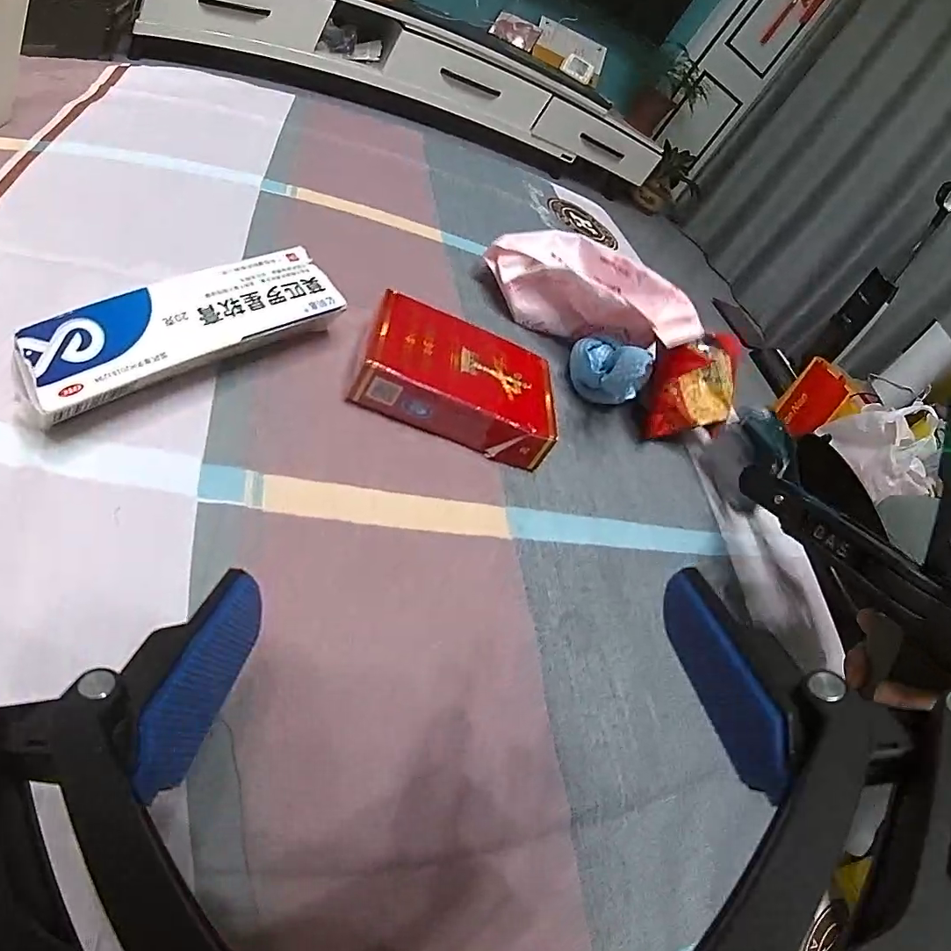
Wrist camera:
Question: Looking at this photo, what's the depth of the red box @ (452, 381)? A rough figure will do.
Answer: 22 cm

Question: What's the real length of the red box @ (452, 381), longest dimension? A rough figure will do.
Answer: 9 cm

